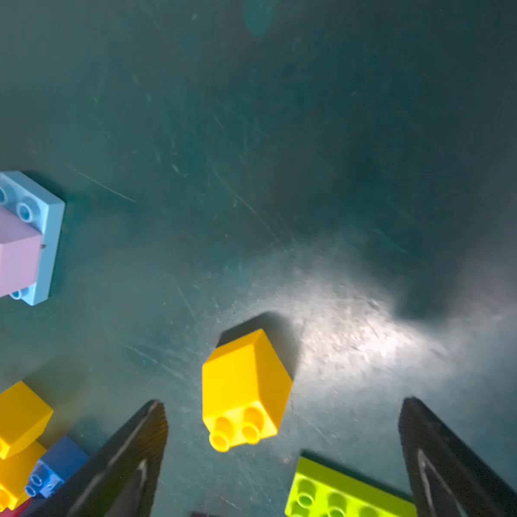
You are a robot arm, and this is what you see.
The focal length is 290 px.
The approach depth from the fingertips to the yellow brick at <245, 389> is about 2.1cm.
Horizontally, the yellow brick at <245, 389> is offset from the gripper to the left.
